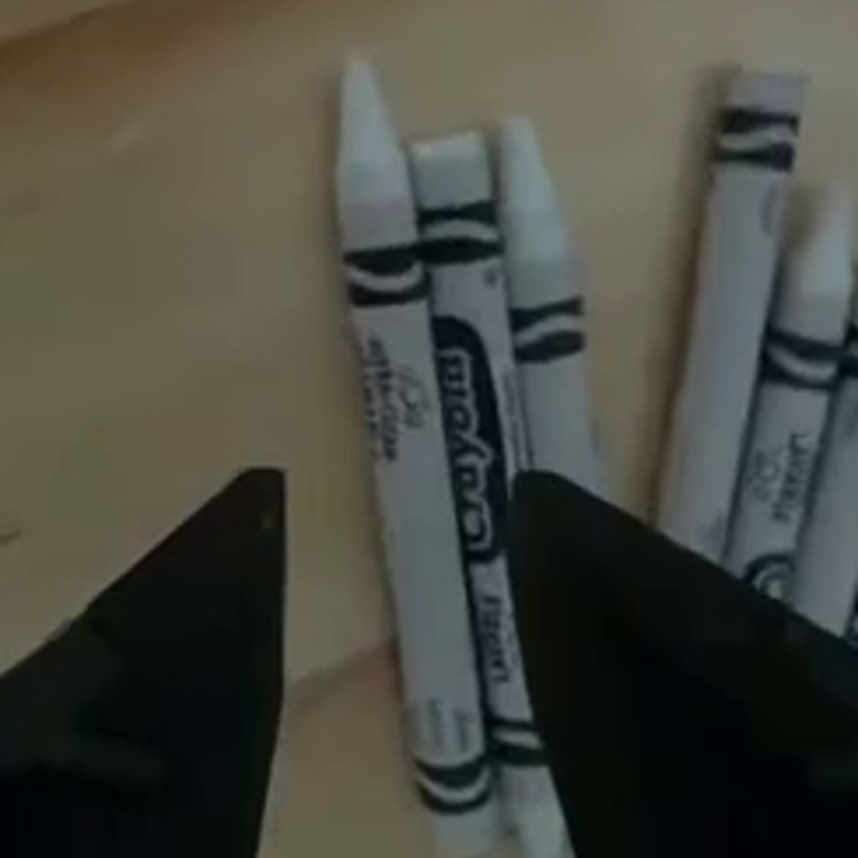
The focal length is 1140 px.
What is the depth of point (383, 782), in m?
0.138
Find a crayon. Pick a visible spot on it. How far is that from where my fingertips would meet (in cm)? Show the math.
Where the fingertips would meet: at (406, 527), depth ≈ 11.0 cm
Crayon: at (383, 271), depth ≈ 12.5 cm
Ahead = object depth - fingertip depth = 12.5 - 11.0 = 1.5 cm
Right of the fingertips ≈ -0.1 cm
Down from the fingertips ≈ -2.5 cm
Distance = √(ahead² + right² + down²) = √(1.5² + (-0.1)² + (-2.5)²) = 2.9 cm
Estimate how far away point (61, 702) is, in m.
0.062
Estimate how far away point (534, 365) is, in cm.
12.7
